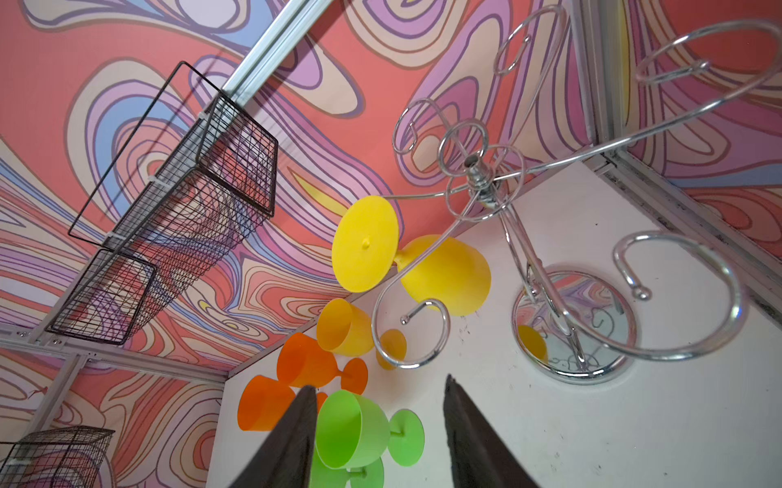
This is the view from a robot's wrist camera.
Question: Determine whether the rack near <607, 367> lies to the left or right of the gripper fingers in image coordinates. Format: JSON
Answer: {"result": "right"}

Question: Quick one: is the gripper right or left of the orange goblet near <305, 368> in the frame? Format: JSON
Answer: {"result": "right"}

